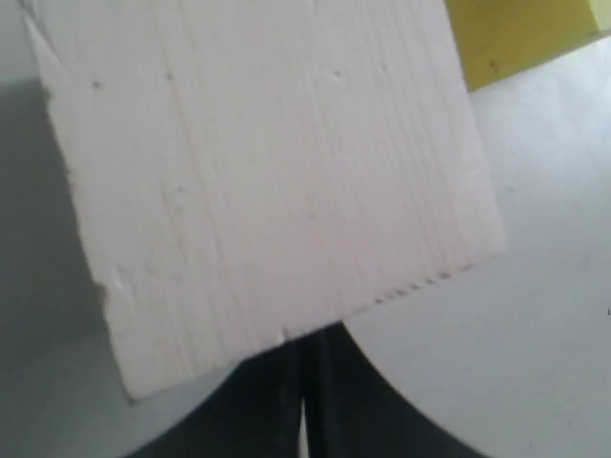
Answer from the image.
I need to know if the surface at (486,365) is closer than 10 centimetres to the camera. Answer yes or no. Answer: no
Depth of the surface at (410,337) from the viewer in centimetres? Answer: 18.2 centimetres or so.
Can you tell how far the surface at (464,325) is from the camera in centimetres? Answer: It's roughly 19.2 centimetres from the lens.
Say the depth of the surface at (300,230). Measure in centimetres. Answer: That's 6.7 centimetres.
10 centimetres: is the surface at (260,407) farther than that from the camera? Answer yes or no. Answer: no
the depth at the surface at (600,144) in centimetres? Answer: That's 23.0 centimetres.
